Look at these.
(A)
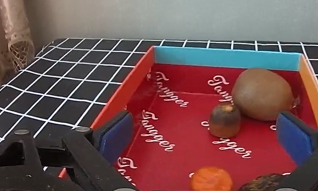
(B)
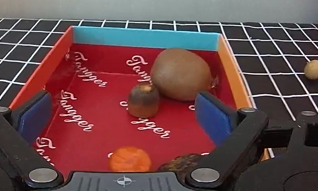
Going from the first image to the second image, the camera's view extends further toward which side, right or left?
right
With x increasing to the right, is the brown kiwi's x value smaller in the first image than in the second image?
no
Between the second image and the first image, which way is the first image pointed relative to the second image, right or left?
left
